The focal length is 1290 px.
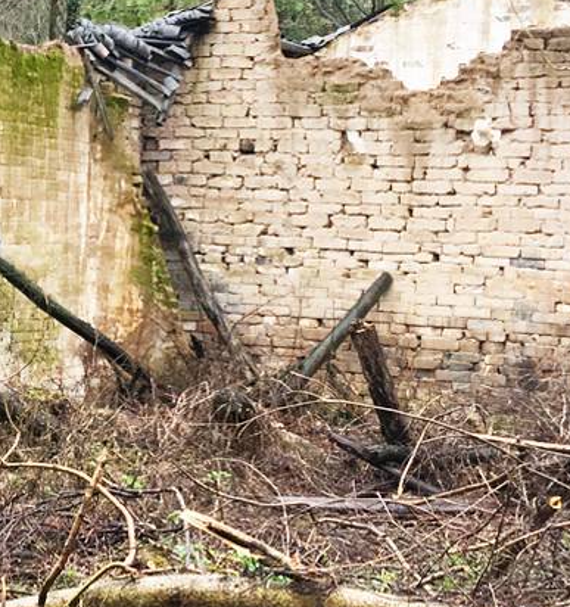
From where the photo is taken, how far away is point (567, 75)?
36.7ft

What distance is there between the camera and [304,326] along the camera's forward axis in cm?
1215

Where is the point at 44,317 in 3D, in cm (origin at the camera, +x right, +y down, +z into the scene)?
(-207, 12, 1105)

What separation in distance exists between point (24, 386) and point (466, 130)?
4.61 m

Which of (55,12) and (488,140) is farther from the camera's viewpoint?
(55,12)

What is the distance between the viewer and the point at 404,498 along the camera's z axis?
5.52 m

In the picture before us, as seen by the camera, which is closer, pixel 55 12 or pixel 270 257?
pixel 270 257

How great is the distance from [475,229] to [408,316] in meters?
0.99

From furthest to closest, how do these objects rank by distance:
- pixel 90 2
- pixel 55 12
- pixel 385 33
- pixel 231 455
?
1. pixel 90 2
2. pixel 55 12
3. pixel 385 33
4. pixel 231 455

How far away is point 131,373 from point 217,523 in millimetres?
6160

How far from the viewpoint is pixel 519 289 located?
1146 cm

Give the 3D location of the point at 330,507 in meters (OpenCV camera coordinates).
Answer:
(0.22, 0.97, 6.27)

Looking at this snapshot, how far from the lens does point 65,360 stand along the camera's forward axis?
1140 centimetres

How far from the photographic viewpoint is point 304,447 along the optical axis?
9.03 metres

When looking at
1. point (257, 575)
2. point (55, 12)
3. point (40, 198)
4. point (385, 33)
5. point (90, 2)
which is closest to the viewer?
point (257, 575)

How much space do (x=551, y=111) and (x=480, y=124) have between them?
63 cm

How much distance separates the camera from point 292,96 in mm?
12059

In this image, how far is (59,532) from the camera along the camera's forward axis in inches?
229

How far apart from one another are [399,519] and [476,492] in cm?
81

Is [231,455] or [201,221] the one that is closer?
[231,455]

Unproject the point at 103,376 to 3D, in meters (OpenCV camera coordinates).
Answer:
(-1.51, 0.60, 10.76)

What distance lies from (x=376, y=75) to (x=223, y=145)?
1615 mm

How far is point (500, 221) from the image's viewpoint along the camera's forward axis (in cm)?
1151
